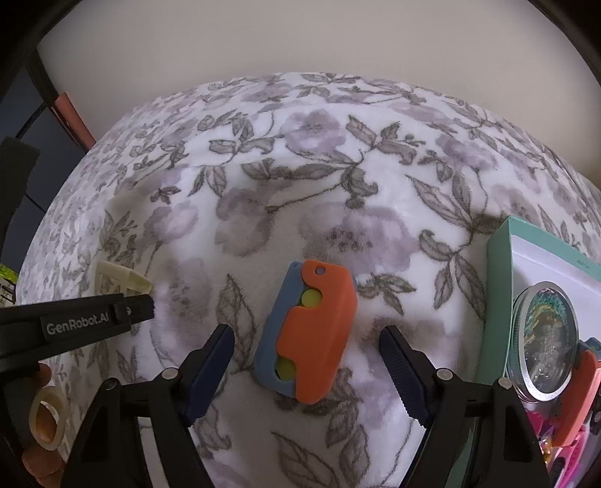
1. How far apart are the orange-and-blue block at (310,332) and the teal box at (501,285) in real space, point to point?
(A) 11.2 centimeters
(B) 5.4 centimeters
A
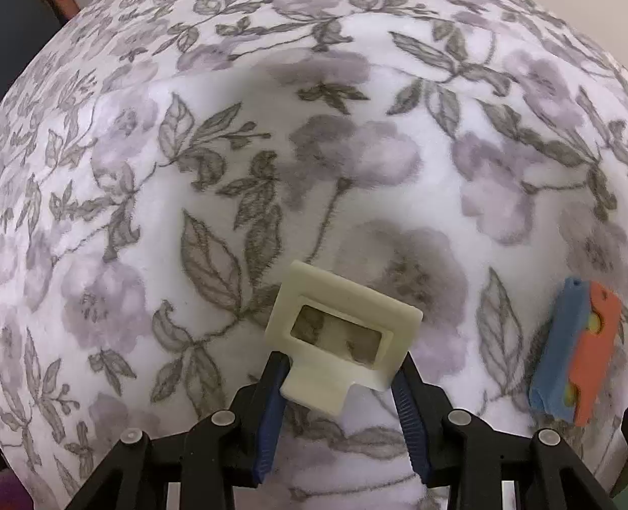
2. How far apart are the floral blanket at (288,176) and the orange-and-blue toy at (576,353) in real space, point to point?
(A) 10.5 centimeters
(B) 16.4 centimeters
B
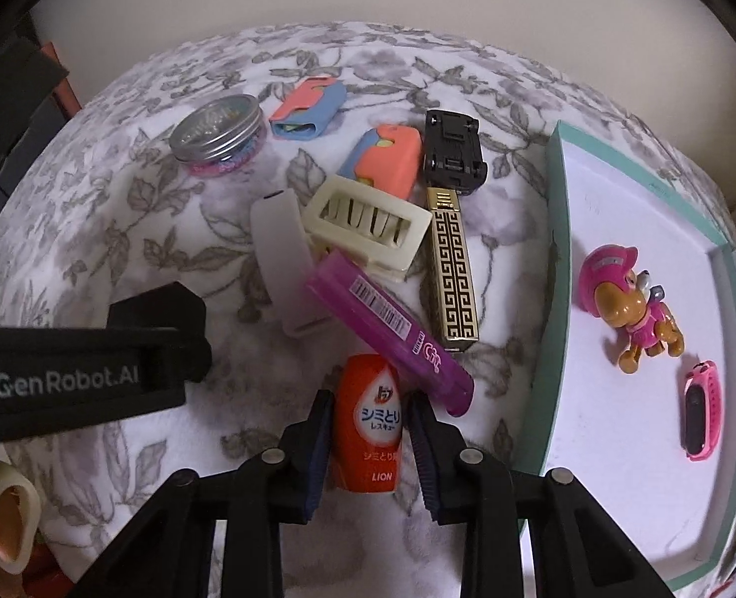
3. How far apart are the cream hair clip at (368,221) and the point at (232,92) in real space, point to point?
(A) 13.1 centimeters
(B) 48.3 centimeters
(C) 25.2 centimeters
C
